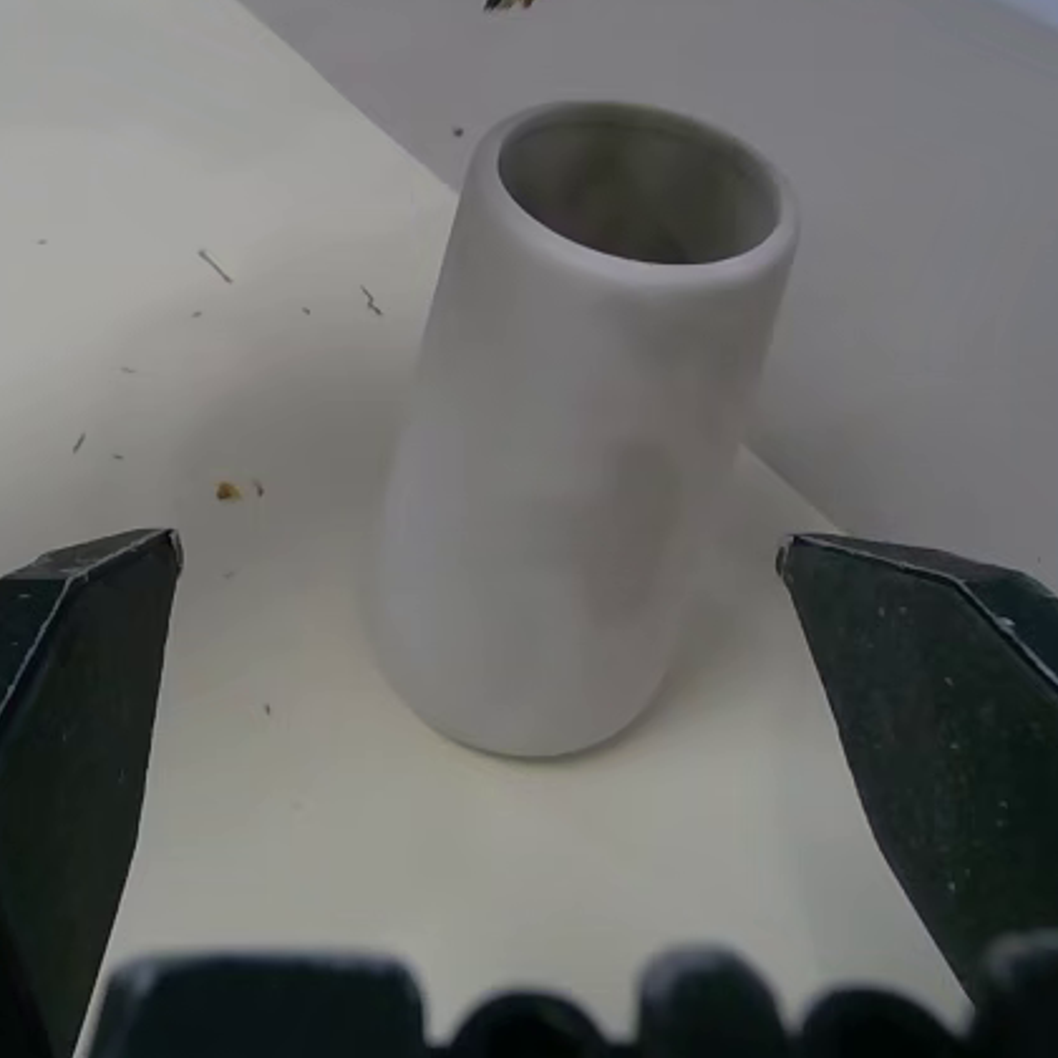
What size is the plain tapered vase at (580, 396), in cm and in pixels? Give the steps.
Actual span ≈ 15.5 cm
Opposite edges: (488, 750), (656, 112)
Apparent span = √((656 − 488)² + (750 − 112)²) = 660 px
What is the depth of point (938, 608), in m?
0.08
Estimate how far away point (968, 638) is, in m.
0.07
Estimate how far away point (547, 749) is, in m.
0.25
